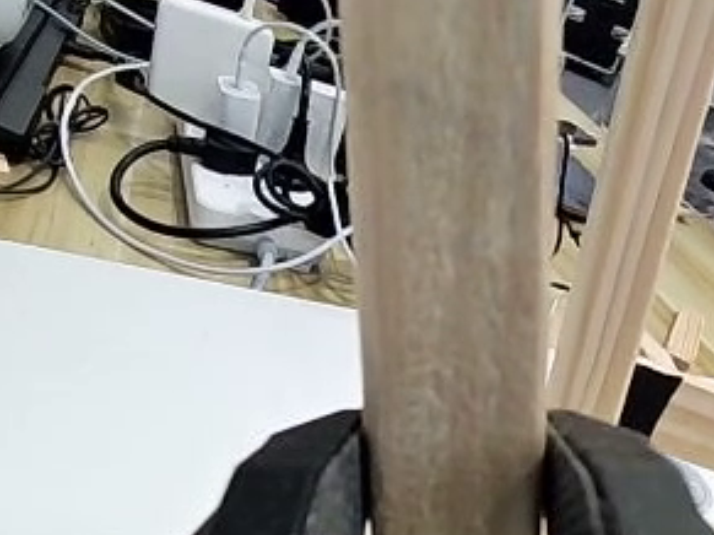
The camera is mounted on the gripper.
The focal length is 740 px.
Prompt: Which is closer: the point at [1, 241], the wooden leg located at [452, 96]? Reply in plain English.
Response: When the point at [1, 241] and the wooden leg located at [452, 96] are compared by distance to the camera, the closer is the wooden leg located at [452, 96].

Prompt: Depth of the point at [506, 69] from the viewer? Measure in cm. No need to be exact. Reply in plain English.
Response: The point at [506, 69] is at a depth of 8 centimetres.

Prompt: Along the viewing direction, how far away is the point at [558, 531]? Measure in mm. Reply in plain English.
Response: The distance from the camera to the point at [558, 531] is 78 millimetres.

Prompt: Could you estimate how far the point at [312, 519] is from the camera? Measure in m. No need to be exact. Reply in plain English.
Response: From the lens, the point at [312, 519] is about 0.07 metres away.

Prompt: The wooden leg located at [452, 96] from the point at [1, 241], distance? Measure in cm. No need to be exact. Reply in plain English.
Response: The wooden leg located at [452, 96] and the point at [1, 241] are 39 centimetres apart.

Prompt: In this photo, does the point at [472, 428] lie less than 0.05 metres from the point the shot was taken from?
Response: No.

